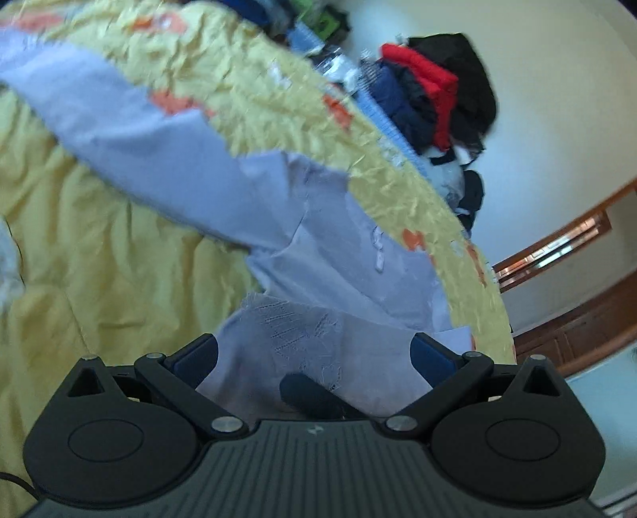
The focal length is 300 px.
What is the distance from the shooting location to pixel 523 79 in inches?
57.17

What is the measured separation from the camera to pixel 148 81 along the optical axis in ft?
0.738

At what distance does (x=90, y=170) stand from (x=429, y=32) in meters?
2.537

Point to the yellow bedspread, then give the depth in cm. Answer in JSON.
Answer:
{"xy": [100, 259], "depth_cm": 14.5}

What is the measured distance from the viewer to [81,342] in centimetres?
12.0

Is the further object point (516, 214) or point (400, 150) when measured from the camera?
point (516, 214)

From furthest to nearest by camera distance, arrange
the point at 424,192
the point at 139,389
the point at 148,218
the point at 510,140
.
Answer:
the point at 510,140 → the point at 424,192 → the point at 148,218 → the point at 139,389

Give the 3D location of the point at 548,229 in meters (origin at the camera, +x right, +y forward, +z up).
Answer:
(1.783, 1.744, 0.274)

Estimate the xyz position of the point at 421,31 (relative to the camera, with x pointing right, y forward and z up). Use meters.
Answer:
(0.838, 1.692, 1.838)

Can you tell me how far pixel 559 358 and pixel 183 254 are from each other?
2.609m

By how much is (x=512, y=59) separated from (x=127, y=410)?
257.6 cm

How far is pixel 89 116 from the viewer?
16.1 centimetres

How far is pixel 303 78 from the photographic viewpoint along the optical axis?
0.516 meters

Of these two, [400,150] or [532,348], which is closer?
[400,150]

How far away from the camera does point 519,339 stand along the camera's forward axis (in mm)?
2271

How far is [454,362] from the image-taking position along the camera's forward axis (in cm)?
9.5

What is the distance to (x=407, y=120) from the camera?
4.512ft

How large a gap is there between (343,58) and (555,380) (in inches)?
34.74
